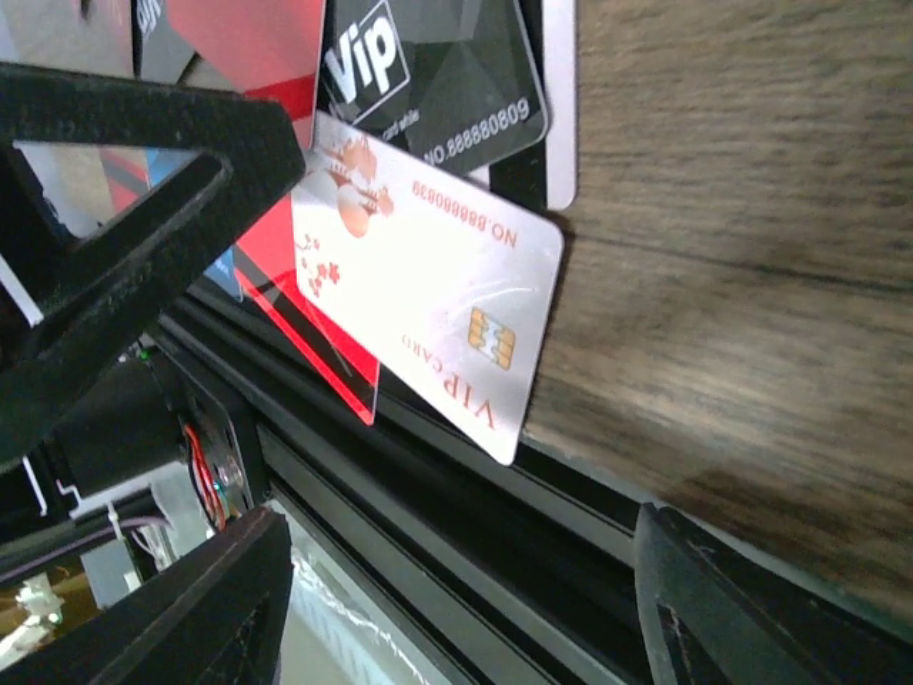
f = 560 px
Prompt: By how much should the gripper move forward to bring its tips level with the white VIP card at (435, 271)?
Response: About 3.6cm

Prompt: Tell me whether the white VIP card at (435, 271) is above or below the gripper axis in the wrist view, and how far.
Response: Up by 3.7cm

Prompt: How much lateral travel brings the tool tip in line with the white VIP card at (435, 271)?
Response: Left by 0.6cm

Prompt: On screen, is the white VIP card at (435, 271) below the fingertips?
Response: No

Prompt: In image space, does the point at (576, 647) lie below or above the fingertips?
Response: Below

